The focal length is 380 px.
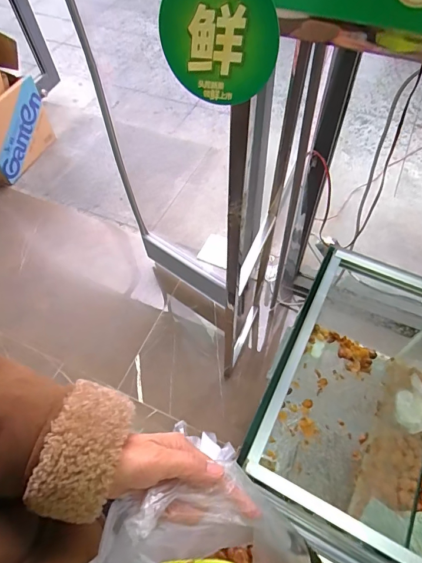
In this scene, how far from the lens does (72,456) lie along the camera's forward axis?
0.954ft

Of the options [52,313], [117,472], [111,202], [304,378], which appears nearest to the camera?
[117,472]

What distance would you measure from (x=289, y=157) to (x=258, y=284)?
0.584 meters

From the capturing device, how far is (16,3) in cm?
207.5

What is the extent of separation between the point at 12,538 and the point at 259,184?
741mm

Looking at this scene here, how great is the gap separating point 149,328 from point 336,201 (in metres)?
0.926

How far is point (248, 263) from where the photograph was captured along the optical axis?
2.929 ft

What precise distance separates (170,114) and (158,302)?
3.425 ft

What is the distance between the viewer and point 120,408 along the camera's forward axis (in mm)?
329

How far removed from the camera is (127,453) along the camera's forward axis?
31.0 cm

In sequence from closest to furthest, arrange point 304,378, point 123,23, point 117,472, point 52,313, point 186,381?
point 117,472 < point 304,378 < point 186,381 < point 52,313 < point 123,23

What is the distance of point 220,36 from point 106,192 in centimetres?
149.8

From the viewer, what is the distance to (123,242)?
1.549 m

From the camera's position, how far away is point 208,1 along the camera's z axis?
0.258 meters

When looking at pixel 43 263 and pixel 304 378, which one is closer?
pixel 304 378

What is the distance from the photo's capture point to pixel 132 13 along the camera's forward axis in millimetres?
2110

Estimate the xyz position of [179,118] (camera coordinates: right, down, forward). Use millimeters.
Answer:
(-163, -842, 1897)

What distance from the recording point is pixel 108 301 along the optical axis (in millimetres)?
1476

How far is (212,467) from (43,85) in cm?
208.7

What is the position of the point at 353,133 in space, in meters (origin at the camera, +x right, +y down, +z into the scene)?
(0.691, -0.716, 1.783)

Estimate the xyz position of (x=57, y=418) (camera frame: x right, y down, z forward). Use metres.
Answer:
(-0.119, 0.106, 0.301)

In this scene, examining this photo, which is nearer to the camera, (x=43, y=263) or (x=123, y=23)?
(x=43, y=263)

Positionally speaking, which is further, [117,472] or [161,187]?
[161,187]
